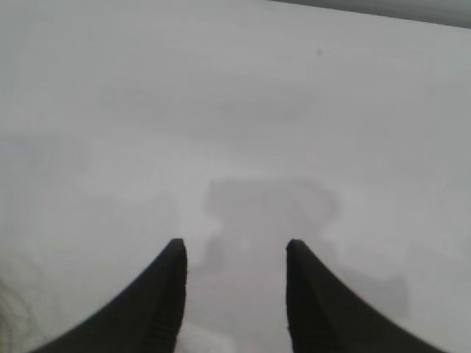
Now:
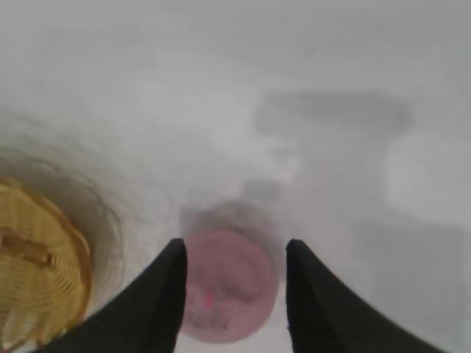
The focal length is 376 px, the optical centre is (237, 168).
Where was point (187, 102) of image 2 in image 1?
[101, 238]
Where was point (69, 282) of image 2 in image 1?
out of view
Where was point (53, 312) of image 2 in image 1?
out of view
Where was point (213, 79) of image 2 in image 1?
[125, 213]
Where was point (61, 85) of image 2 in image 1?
out of view
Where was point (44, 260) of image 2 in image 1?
out of view
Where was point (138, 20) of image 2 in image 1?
[53, 166]
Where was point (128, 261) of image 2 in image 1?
out of view
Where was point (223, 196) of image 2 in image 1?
hidden
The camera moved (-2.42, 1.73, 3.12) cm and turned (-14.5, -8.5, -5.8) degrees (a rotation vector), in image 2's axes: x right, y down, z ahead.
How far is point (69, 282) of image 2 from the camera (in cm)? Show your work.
Same point in image 1: out of view, so can't triangulate
Depth: about 26.6 cm
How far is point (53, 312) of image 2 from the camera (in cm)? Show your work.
Same point in image 1: out of view, so can't triangulate
Depth: about 27.0 cm
